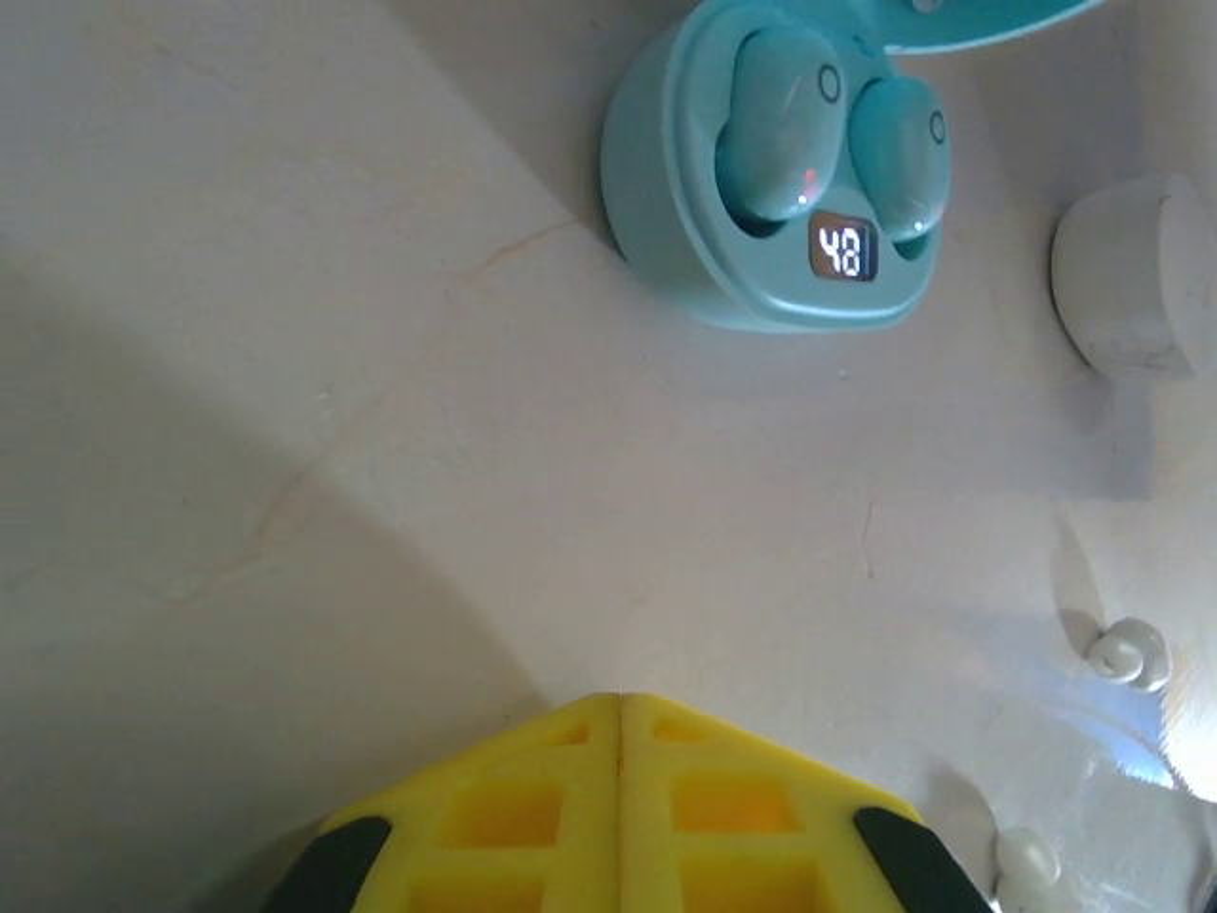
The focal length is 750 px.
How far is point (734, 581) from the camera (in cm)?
11.2
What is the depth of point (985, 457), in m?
0.16
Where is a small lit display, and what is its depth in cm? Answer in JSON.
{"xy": [843, 250], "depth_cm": 9.6}
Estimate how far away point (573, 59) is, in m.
0.09
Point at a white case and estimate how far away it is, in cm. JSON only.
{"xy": [1126, 276], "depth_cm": 17.0}
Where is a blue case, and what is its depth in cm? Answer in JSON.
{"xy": [656, 200], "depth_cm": 8.2}
